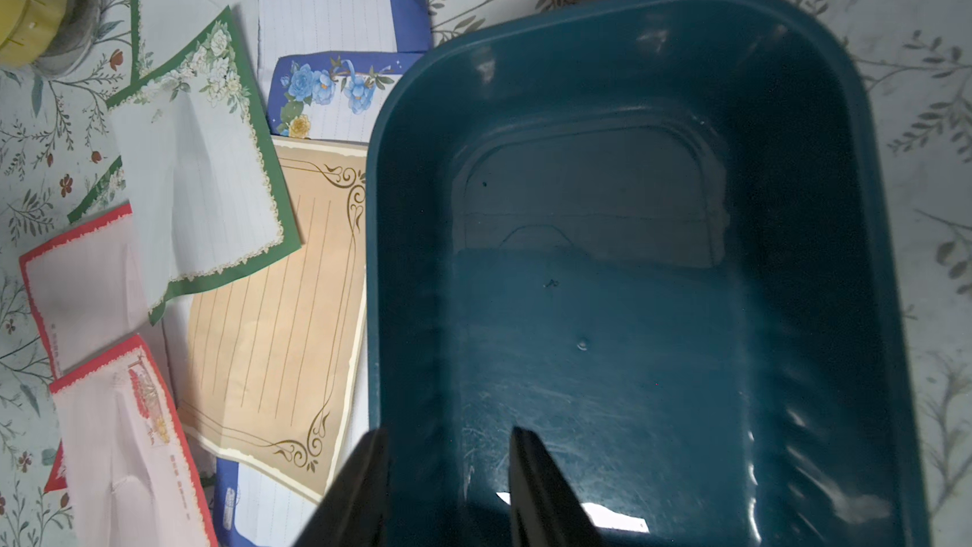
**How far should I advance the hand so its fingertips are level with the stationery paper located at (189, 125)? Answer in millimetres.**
211 millimetres.

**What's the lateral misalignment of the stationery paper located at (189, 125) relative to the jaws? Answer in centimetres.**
18.9 centimetres left.

